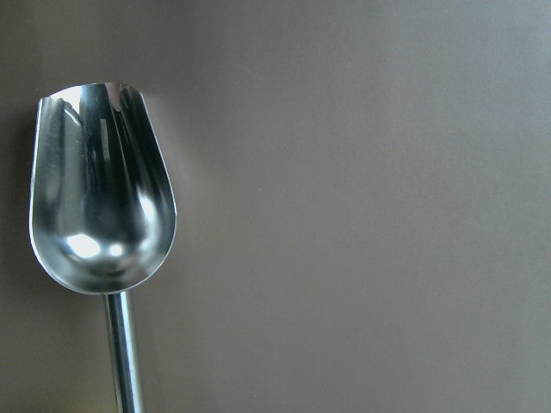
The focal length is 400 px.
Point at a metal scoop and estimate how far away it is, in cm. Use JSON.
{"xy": [102, 188], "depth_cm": 28.1}
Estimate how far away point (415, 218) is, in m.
0.324
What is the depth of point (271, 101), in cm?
30.0
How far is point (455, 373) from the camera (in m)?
0.351
